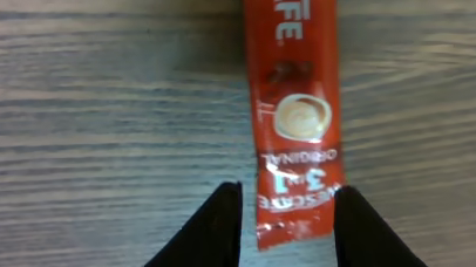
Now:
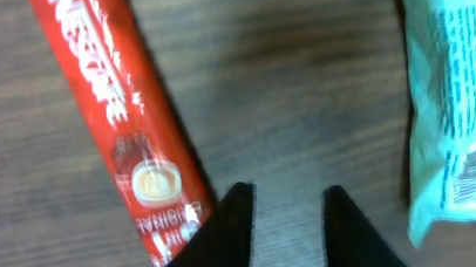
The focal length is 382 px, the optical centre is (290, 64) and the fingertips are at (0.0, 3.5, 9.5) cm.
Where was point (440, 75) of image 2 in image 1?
out of view
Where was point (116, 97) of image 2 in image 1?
[296, 17]
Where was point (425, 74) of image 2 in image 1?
out of view
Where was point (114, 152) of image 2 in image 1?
[269, 76]
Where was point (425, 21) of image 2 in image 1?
out of view
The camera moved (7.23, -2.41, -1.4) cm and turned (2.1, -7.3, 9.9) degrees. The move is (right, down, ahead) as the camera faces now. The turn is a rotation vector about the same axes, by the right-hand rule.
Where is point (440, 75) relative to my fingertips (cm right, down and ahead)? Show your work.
Match in image 1: out of view, so can't triangulate
Estimated depth: about 11.8 cm
Right of the camera = (x - centre x) * depth / focal length = (440 - 290) * 11.8 / 382 = 4.6 cm
Down from the camera = (y - centre y) * depth / focal length = (75 - 64) * 11.8 / 382 = 0.3 cm
From the fingertips = (right, down, depth) - fingertips = (4.6, 0.3, 11.8) - (0.0, 3.5, 9.5) = (4.6, -3.2, 2.3) cm
Between the fingers? no
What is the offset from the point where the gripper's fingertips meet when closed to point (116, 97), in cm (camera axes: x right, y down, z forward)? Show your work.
Match in image 1: (296, 17)
Lens distortion: small
Without the rotation = (296, 17) rotated by (-2.1, 7.3, -9.9) degrees = (338, 26)
Shift in x = 338 - 116 = 222 px
Pixels from centre = 338 - 290 = 48 px
Depth = (focal length * move right - pixels from centre * move ahead) / shift = (382 * 7.23 - 48 * (-1.4)) / 222 = (2761.86 - (-67.2)) / 222 = 2829.06 / 222 = 12.7 cm
Right of the camera = (x - centre x) * depth / focal length = (116 - 290) * 12.7 / 382 = -5.8 cm
Down from the camera = (y - centre y) * depth / focal length = (97 - 64) * 12.7 / 382 = 1.1 cm
From the fingertips = (right, down, depth) - fingertips = (-5.8, 1.1, 12.7) - (0.0, 3.5, 9.5) = (-5.8, -2.4, 3.2) cm
Between the fingers? no
